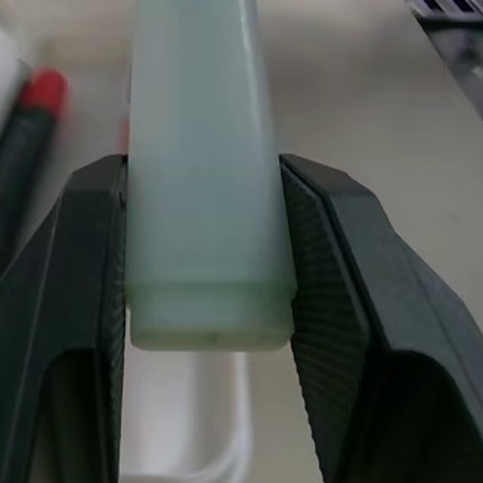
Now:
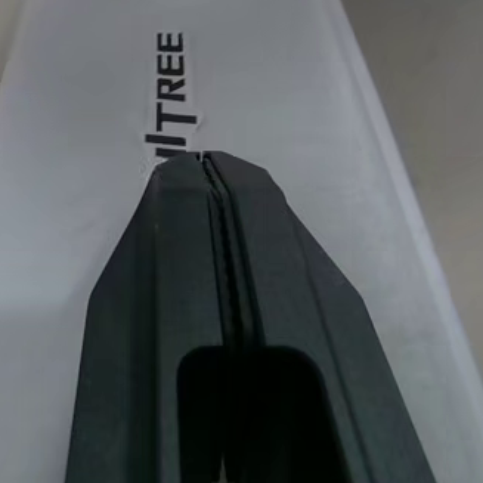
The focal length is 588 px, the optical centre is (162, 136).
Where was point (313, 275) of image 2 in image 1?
on the gripper
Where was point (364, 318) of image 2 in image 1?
on the gripper
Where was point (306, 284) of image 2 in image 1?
on the gripper
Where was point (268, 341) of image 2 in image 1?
on the gripper
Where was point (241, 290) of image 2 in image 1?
on the gripper
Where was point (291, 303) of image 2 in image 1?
on the gripper
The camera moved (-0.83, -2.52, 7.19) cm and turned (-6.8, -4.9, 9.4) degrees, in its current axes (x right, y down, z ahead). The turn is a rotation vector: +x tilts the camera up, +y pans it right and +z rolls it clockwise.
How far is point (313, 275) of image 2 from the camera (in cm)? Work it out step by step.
In image 1: it moves with the camera, so can't triangulate
Depth by eye ≈ 6.4 cm
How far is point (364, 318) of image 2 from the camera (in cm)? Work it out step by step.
In image 1: it moves with the camera, so can't triangulate
Depth by eye ≈ 6.2 cm
